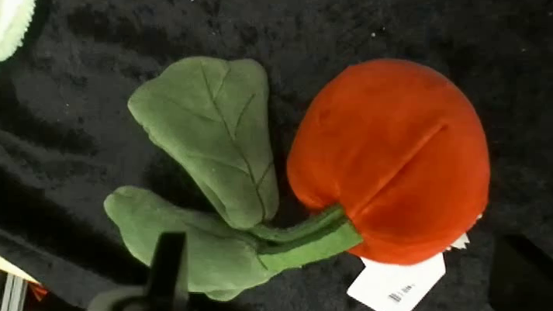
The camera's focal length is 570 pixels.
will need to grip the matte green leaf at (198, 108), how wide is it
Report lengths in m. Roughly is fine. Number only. 0.07
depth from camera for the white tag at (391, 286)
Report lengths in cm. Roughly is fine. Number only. 30
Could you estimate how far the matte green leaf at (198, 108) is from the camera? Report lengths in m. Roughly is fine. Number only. 0.24
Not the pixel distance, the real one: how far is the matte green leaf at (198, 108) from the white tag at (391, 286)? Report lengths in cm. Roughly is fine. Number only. 14
